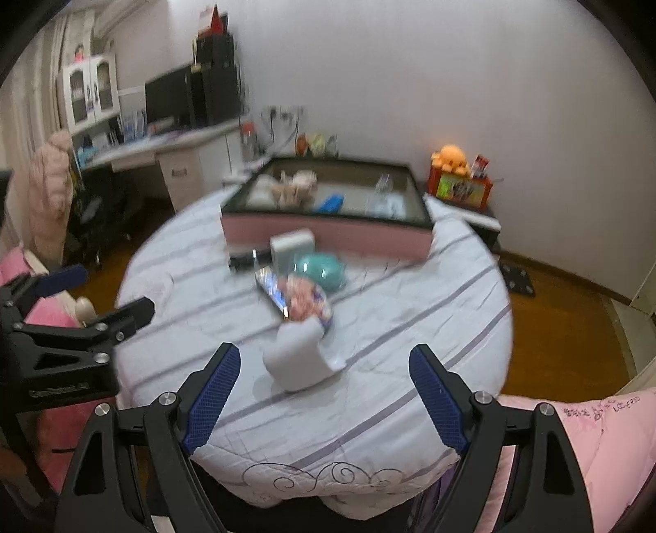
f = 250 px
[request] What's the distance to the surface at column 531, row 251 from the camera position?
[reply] 52.1 inches
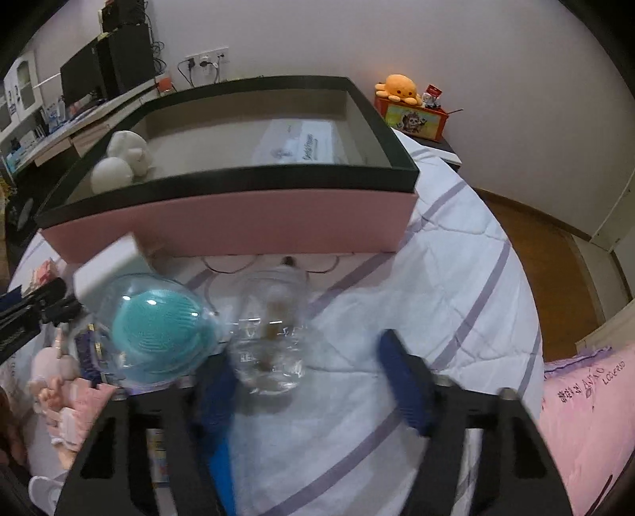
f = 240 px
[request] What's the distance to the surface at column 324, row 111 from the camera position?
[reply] 10.1 inches
